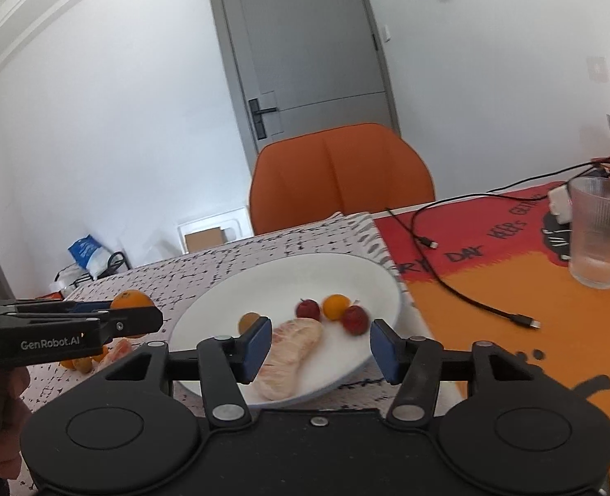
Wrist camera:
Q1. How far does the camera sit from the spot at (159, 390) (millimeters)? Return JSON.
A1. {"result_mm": 62}

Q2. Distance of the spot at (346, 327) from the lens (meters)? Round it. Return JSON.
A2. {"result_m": 0.25}

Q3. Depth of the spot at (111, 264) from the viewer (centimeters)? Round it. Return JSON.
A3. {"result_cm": 171}

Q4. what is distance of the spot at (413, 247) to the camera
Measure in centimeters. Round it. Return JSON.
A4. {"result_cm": 39}

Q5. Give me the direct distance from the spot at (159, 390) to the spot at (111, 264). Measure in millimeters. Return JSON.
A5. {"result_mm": 2062}

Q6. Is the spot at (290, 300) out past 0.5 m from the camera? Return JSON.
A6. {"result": false}

